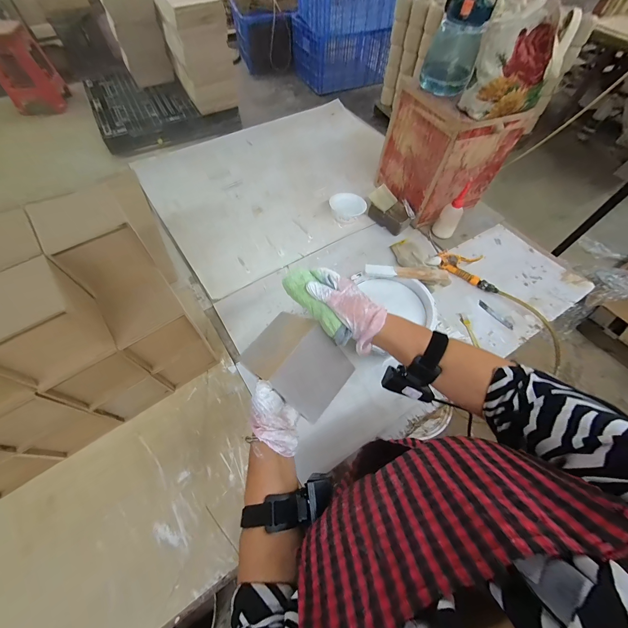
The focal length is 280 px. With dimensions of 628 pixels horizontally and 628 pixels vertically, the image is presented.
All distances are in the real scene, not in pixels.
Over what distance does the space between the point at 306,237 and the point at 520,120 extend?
0.618m

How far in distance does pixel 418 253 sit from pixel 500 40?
1.458ft

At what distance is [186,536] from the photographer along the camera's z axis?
1.648 feet

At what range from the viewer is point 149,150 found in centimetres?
227.0

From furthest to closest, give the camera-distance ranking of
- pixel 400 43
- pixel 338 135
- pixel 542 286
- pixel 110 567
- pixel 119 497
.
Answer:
pixel 400 43 > pixel 338 135 > pixel 542 286 > pixel 119 497 > pixel 110 567

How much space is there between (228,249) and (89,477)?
0.597 m

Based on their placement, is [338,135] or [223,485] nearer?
[223,485]

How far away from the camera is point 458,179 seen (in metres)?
0.813

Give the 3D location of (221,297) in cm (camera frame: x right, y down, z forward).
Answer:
(-23.9, -4.4, 73.6)

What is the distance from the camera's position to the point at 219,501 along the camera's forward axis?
1.747ft

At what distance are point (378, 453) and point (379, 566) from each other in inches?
7.84

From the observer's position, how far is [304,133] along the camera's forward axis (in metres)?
1.176

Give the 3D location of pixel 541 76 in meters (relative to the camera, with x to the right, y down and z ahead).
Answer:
(0.492, -0.515, 0.617)

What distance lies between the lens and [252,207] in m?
0.923

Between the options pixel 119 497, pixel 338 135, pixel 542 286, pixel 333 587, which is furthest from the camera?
pixel 338 135

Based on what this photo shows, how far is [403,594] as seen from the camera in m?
0.187

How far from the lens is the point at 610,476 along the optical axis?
0.203 m

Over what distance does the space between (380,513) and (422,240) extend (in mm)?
791

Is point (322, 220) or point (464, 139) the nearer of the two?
point (464, 139)

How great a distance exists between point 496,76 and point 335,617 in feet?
2.913

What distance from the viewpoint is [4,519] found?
513 mm

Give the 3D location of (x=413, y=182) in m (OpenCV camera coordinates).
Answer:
(0.294, -0.392, 0.846)

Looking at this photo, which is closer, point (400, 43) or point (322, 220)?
point (322, 220)
